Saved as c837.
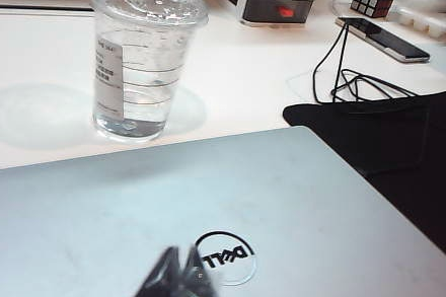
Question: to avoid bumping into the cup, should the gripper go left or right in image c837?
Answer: right

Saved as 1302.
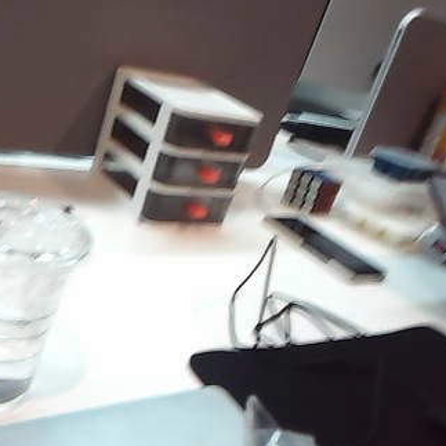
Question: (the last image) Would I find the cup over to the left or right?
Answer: left

